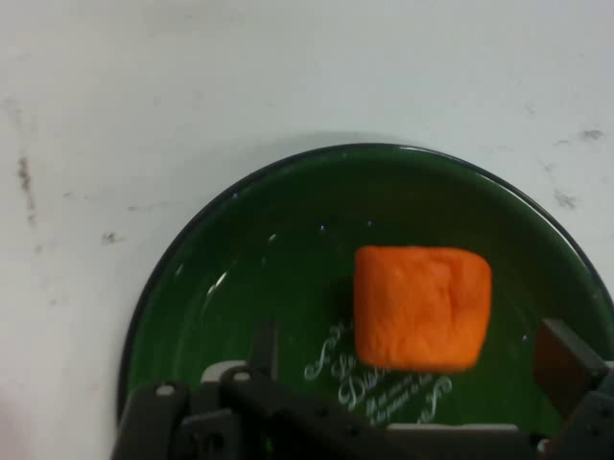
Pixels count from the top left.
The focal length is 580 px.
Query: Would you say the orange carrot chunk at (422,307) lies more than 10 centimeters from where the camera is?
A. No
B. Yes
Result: B. Yes
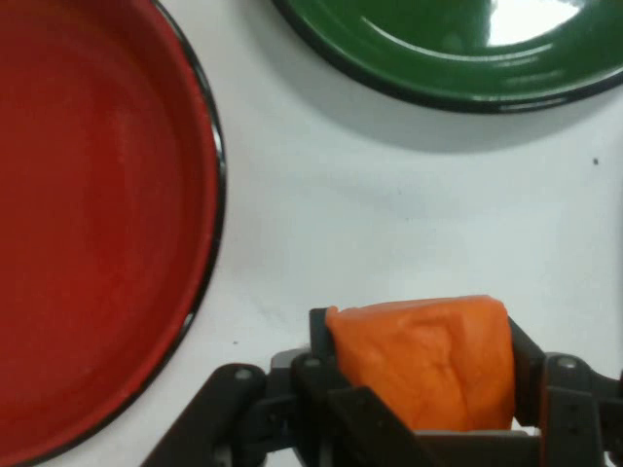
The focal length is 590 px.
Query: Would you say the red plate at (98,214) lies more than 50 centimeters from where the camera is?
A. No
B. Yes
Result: A. No
